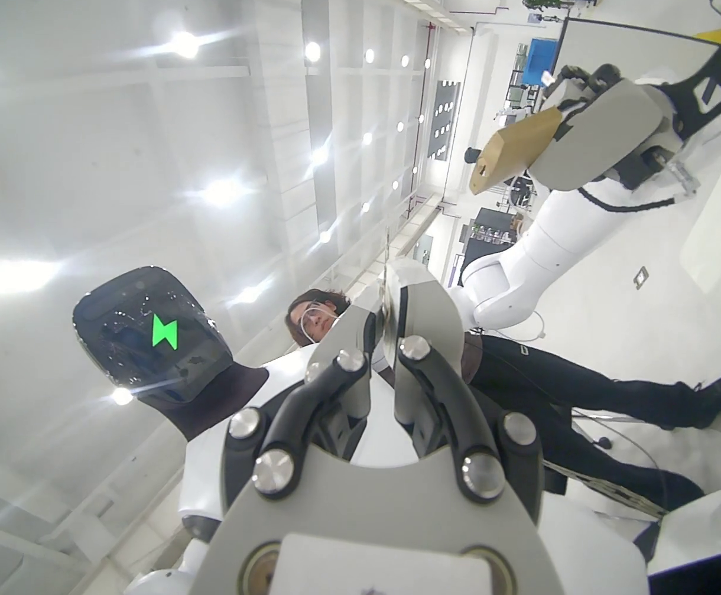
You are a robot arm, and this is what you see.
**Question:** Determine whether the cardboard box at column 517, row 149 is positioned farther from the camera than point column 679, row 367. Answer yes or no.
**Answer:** No

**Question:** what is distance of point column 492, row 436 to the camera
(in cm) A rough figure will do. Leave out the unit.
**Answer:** 7

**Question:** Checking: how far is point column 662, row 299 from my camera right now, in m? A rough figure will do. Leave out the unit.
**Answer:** 1.33

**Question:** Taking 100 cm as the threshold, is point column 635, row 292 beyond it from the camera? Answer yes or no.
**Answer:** Yes

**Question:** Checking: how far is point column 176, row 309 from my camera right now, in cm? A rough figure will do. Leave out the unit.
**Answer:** 45

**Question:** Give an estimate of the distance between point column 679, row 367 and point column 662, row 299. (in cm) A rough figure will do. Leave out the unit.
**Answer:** 41

